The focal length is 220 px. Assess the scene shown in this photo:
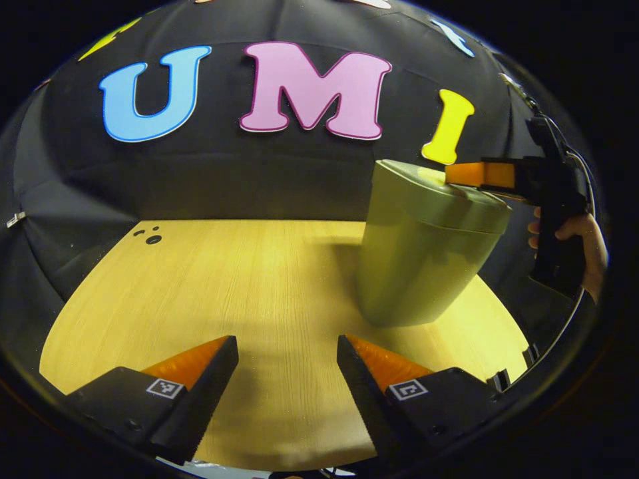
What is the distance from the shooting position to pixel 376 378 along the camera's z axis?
88 millimetres

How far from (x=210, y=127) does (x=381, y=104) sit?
1.390 feet

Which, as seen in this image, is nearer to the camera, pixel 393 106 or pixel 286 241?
pixel 393 106

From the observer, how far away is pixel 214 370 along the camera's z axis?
88mm

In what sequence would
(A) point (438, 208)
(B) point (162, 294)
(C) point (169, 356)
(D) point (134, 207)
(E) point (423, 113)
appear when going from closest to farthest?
(A) point (438, 208)
(C) point (169, 356)
(B) point (162, 294)
(E) point (423, 113)
(D) point (134, 207)

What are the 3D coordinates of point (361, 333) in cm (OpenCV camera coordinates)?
(8.2, 18.9, 34.4)

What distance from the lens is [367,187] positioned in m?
0.586

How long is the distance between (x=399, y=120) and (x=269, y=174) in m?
0.382

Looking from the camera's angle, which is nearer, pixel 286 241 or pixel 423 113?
pixel 423 113

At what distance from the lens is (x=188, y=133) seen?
39.9 centimetres

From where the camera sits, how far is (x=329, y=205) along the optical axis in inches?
25.38

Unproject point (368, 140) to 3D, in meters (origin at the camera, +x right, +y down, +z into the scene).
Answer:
(0.134, -0.286, 0.483)

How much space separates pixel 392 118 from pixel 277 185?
14.75 inches

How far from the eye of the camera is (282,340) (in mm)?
313

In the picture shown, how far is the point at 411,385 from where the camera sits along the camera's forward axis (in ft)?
0.229

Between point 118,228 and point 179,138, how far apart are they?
46.3 centimetres

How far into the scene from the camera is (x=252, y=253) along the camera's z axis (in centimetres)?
52.0
